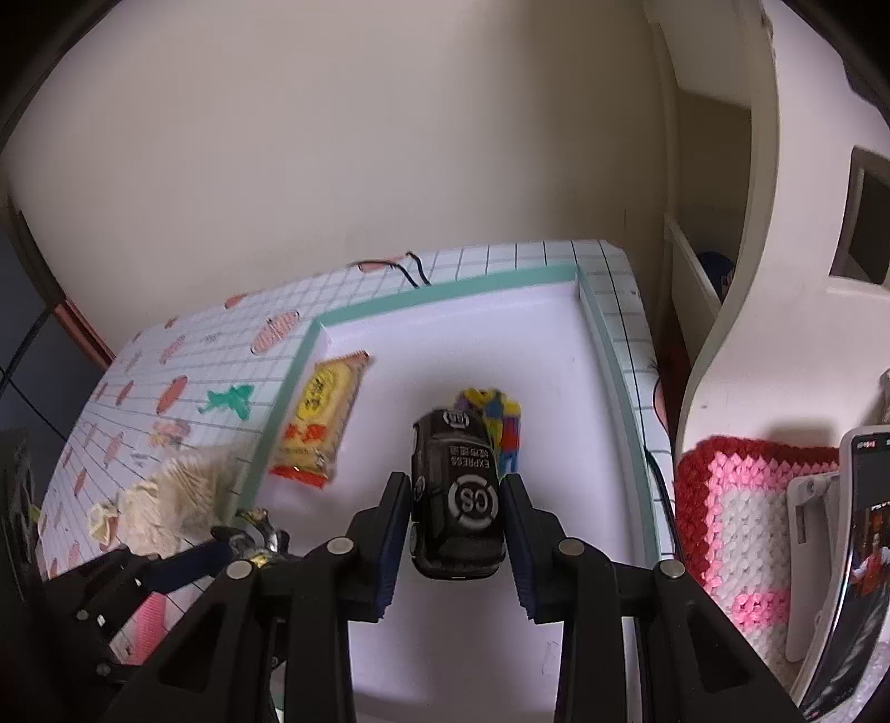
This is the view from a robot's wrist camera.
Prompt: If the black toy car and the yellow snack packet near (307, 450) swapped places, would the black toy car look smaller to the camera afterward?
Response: yes

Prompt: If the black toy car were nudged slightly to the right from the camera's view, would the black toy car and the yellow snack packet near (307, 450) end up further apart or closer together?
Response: further apart

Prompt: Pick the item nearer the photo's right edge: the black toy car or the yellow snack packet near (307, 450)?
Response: the black toy car

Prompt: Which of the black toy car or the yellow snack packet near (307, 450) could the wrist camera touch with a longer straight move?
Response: the yellow snack packet

